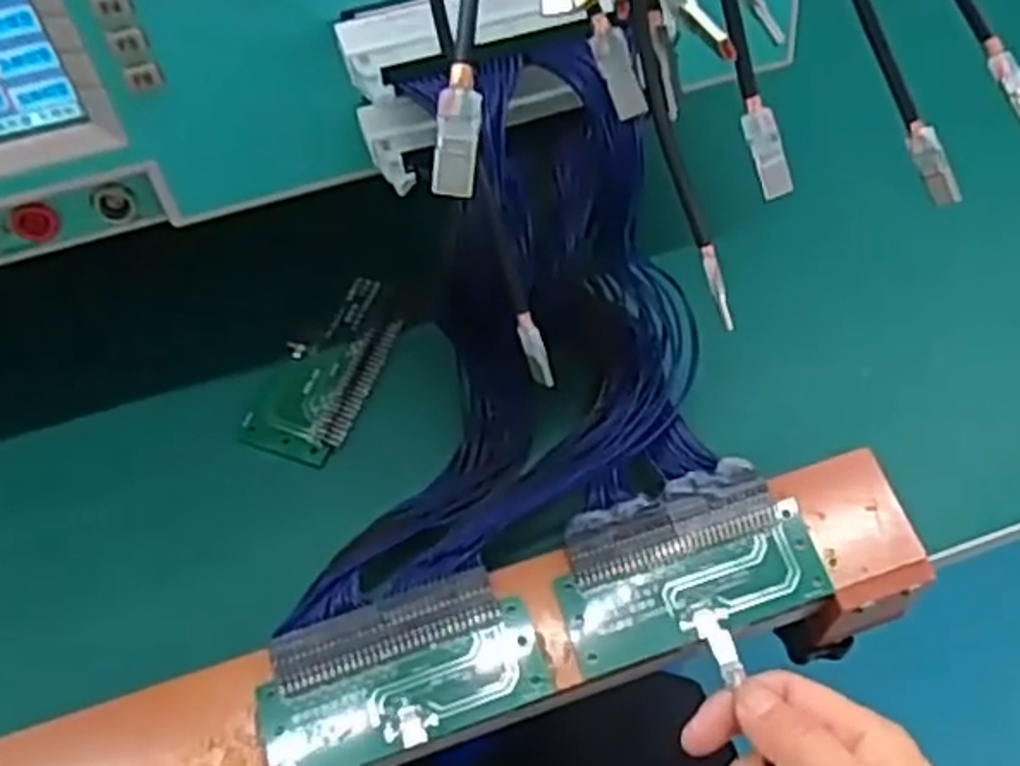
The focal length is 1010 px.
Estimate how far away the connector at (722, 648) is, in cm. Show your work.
Edges: (699, 609), (741, 684)
Physical size ≈ 3.1 cm
Apparent size = √((741 − 699)² + (684 − 609)²) = 86 px
Distance from the camera = focal length × physical size ÷ apparent size = 1010 × 3.1 ÷ 86 = 36.4 cm
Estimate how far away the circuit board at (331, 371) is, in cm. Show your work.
Edges: (378, 281), (280, 457)
Physical size ≈ 8.4 cm
Apparent size = √((378 − 280)² + (457 − 281)²) = 201 px
Distance from the camera = focal length × physical size ÷ apparent size = 1010 × 8.4 ÷ 201 = 42.2 cm
